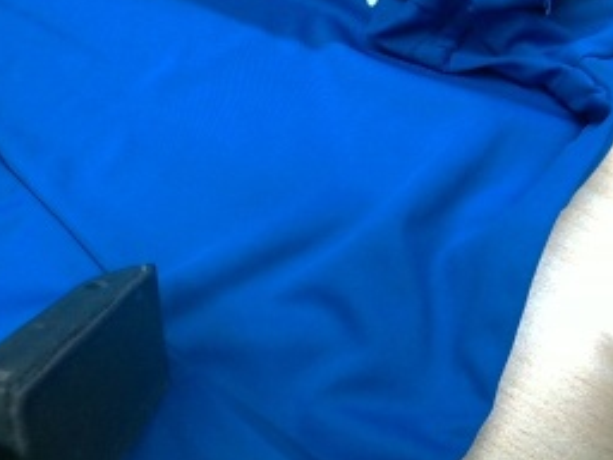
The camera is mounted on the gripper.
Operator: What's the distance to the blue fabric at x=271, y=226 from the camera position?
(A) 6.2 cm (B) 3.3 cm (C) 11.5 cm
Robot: (C)
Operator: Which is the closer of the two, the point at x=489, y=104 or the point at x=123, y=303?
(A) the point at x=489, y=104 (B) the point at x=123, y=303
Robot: (B)
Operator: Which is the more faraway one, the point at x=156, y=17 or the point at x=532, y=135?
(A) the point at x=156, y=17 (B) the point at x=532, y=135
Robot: (A)
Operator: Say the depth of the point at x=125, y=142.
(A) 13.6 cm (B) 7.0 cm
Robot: (A)
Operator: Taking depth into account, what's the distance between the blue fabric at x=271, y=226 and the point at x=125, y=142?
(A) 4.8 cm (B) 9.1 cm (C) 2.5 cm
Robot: (A)
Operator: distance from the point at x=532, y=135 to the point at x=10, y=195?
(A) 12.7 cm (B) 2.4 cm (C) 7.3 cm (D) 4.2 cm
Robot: (A)
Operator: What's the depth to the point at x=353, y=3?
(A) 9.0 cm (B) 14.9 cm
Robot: (B)
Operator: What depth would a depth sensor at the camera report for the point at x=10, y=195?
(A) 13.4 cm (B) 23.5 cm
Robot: (A)
